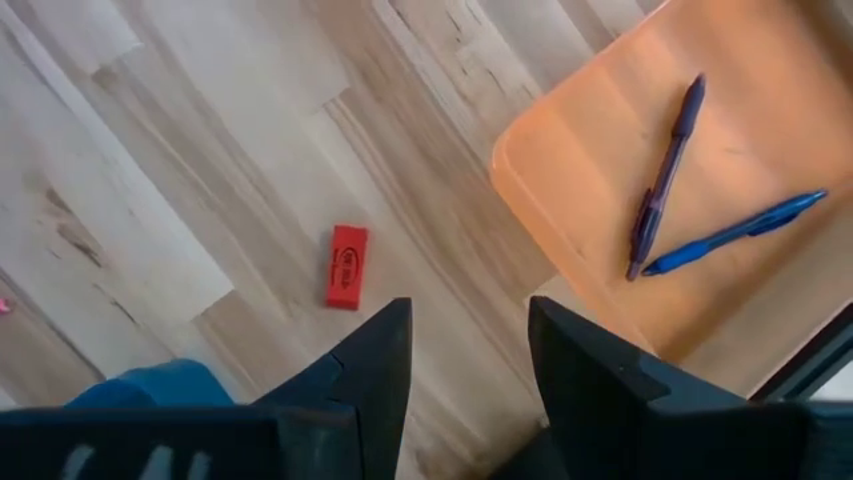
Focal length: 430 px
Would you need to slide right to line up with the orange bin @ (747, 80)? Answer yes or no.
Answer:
Yes
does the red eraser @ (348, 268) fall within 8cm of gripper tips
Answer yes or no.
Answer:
No
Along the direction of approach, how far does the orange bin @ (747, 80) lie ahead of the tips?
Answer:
21.4cm
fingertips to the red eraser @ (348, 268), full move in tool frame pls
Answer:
Left by 6.1cm; down by 4.9cm; forward by 13.7cm
